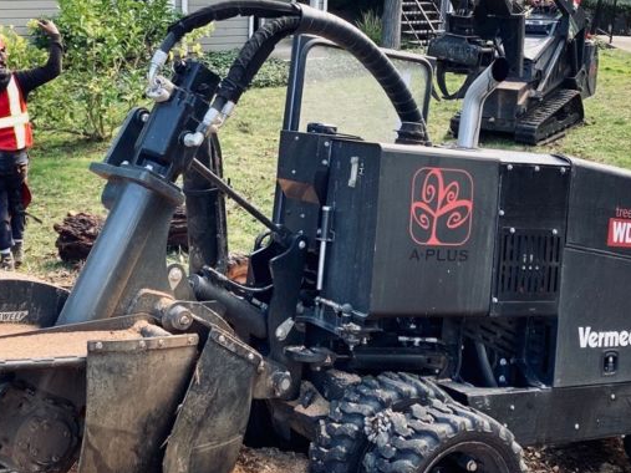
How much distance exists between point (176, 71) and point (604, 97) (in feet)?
41.0

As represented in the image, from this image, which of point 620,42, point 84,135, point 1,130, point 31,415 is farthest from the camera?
point 620,42

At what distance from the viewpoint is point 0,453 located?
3609 millimetres

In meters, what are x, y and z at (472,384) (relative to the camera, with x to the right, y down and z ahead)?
(0.74, 0.69, 4.79)

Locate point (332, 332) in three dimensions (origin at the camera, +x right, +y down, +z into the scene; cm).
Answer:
(7, 40, 426)

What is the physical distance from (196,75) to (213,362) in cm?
116

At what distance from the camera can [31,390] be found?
3613 mm

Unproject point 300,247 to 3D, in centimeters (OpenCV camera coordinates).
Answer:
(-7, 5, 443)

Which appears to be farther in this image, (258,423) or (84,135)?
(84,135)

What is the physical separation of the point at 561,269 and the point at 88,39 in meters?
8.73

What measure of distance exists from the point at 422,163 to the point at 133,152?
3.82 feet

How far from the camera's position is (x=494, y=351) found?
4.79 m

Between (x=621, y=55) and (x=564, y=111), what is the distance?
652 centimetres

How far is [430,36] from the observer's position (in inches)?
870

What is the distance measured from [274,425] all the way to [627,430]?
70.0 inches

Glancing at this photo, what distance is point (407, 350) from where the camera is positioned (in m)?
4.52

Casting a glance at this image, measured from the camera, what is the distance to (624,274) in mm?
4818

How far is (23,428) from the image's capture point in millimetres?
3555

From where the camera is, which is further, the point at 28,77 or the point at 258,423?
the point at 28,77

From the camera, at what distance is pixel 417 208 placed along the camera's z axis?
4148 millimetres

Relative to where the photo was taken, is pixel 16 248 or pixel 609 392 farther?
pixel 16 248

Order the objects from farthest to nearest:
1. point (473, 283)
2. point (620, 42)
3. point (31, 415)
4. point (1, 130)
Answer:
1. point (620, 42)
2. point (1, 130)
3. point (473, 283)
4. point (31, 415)

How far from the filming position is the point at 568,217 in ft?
15.2
